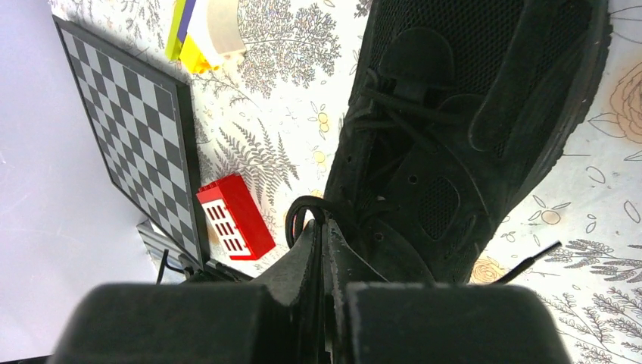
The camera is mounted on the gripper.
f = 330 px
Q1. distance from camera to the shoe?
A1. roughly 12.0 centimetres

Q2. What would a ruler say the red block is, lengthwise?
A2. roughly 10.1 centimetres

